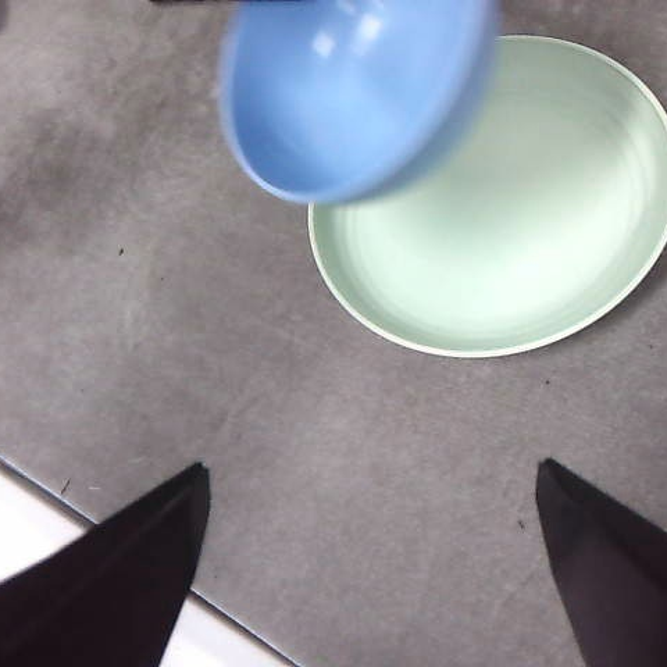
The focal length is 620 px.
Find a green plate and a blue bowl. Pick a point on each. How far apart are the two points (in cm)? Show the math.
Green plate: pixel (538, 225), depth ≈ 35.0 cm
Blue bowl: pixel (348, 96), depth ≈ 32.3 cm
Difference across the image ≈ 12.2 cm
Depth difference = 35.0 - 32.3 = 2.7 cm
Straight-line distance = sqrt(difference across the image^2 + depth difference^2) = sqrt(12.2^2 + 2.7^2) = 12.5 cm
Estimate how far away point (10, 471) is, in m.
0.40
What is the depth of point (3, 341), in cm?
43.5
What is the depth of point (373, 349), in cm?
35.6
